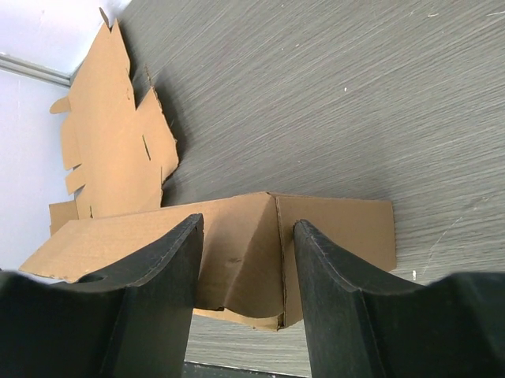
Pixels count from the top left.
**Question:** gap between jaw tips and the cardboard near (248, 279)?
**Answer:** 30 mm

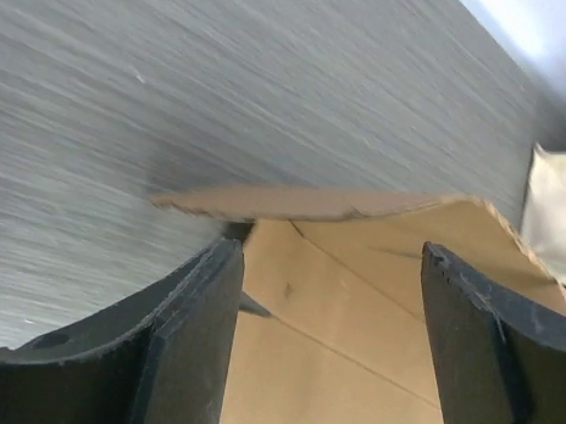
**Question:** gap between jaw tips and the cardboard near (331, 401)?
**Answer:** 248 mm

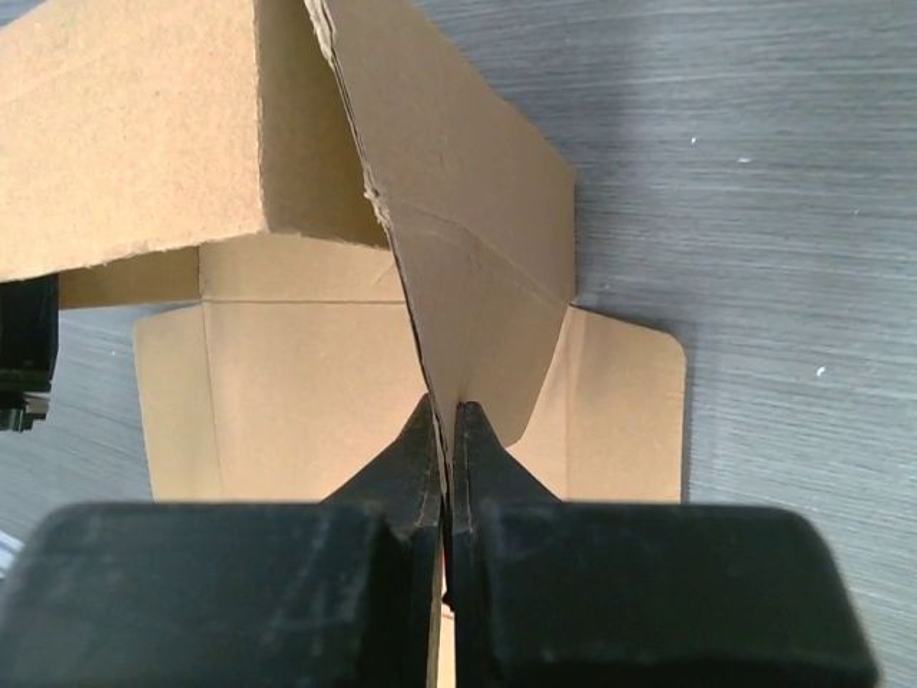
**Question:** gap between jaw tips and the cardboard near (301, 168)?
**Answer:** 73 mm

